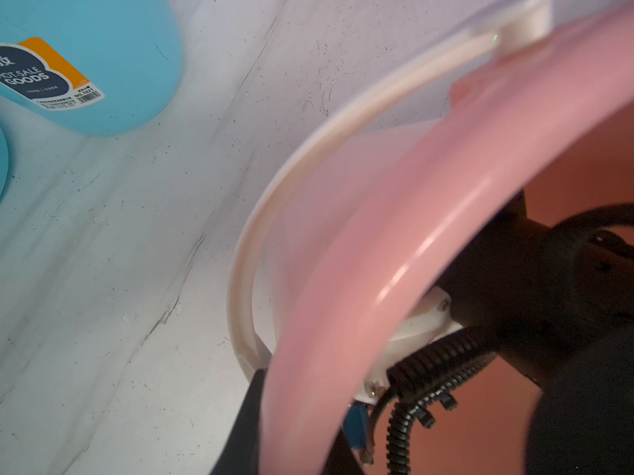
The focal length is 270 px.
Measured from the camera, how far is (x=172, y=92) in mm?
282

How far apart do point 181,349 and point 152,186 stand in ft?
0.547

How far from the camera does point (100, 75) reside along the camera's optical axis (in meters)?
0.191

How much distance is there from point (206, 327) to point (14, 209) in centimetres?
24.9

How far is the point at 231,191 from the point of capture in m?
0.283

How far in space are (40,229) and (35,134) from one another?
0.105 meters

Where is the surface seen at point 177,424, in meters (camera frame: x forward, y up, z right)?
(0.252, -0.173, -0.138)

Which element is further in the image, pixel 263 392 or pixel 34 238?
pixel 34 238

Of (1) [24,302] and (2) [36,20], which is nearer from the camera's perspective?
(2) [36,20]

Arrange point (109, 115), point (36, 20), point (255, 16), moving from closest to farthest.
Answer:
point (36, 20) → point (109, 115) → point (255, 16)

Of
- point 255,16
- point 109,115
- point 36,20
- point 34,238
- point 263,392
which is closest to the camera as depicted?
point 263,392

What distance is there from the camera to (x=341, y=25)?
318 millimetres

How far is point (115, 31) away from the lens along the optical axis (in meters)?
0.180

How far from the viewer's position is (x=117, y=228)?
0.269m

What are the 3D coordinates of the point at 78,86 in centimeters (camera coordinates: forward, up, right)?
(18.8, 11.0, -18.5)

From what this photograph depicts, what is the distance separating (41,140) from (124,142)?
0.098 metres

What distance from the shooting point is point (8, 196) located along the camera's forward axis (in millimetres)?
264

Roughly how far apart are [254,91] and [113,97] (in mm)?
141

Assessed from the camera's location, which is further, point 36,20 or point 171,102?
point 171,102

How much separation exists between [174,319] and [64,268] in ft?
0.433

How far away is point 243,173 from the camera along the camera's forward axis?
11.30 inches

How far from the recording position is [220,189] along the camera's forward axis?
0.927 ft

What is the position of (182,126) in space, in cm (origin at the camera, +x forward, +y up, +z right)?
(28.8, 11.8, -15.3)
